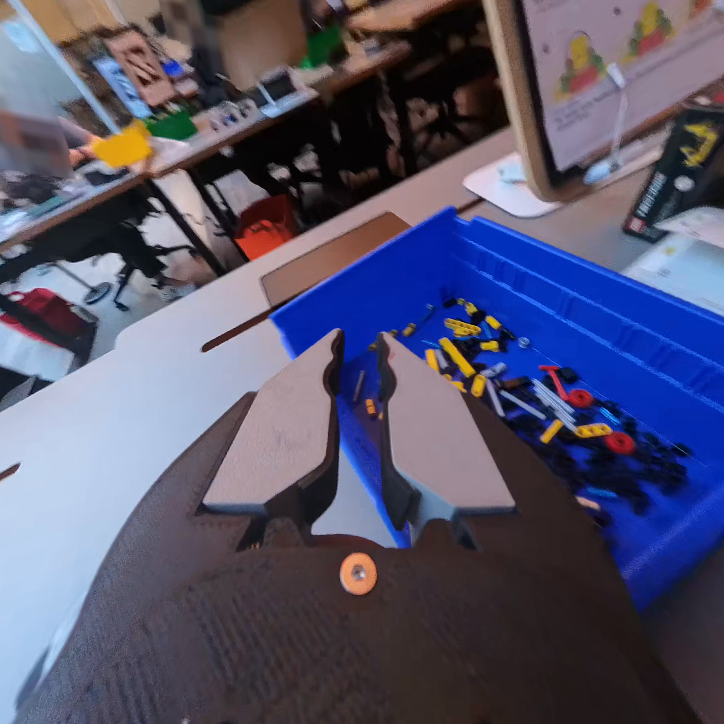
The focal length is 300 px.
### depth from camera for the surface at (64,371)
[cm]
Looks like 190.4cm.

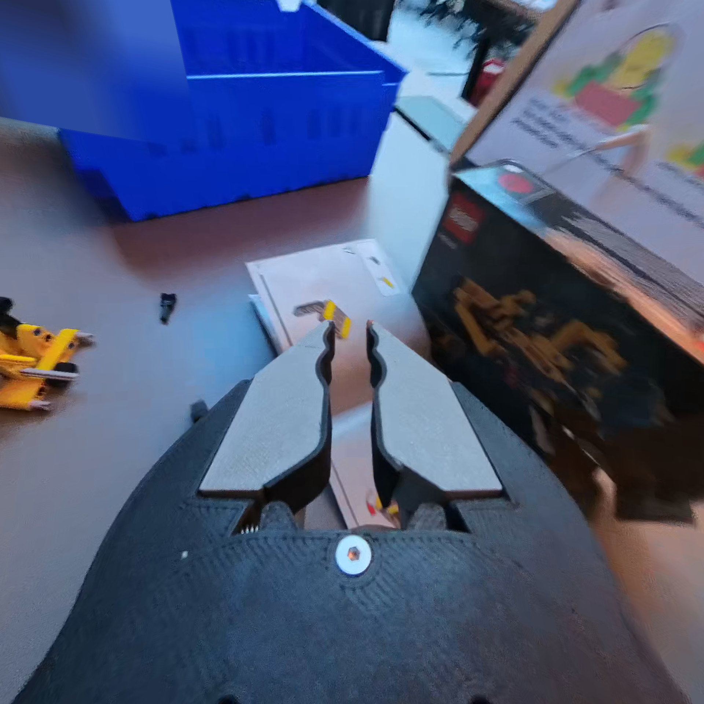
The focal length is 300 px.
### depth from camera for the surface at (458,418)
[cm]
Looks like 8.2cm.

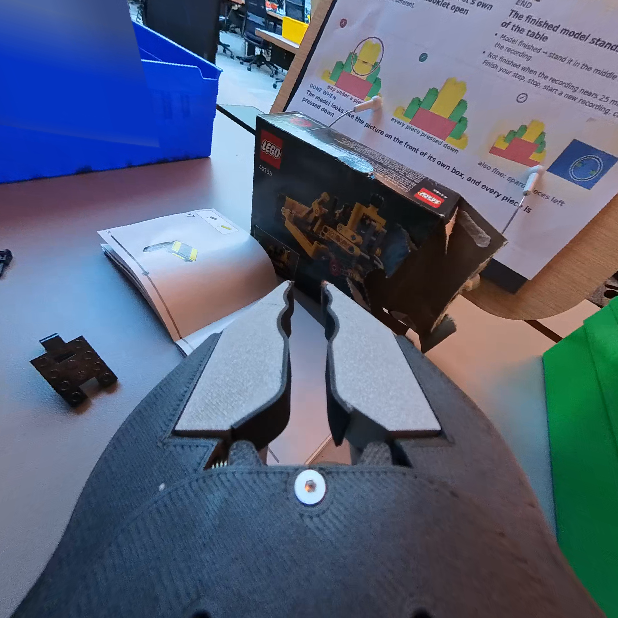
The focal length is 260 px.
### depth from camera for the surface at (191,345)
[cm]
Looks like 18.3cm.

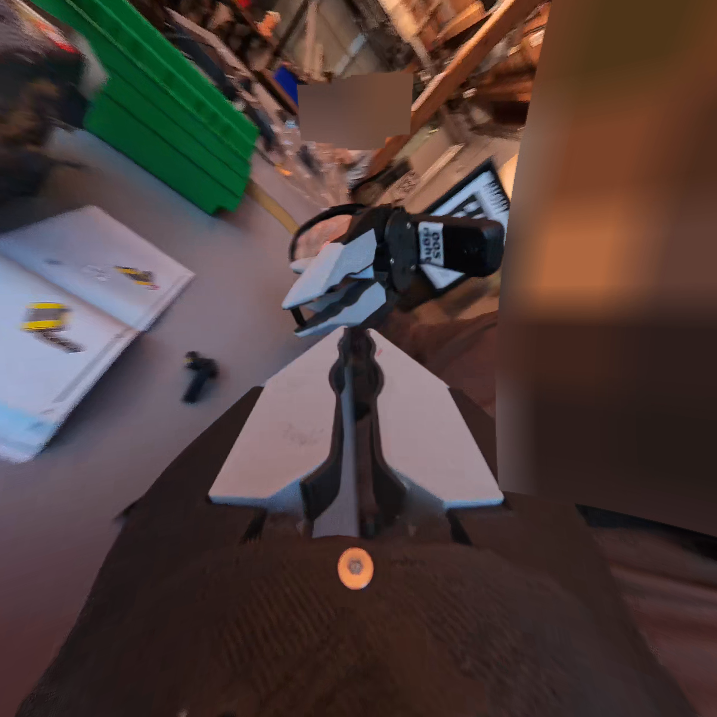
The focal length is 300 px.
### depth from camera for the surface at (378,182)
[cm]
Looks like 260.1cm.

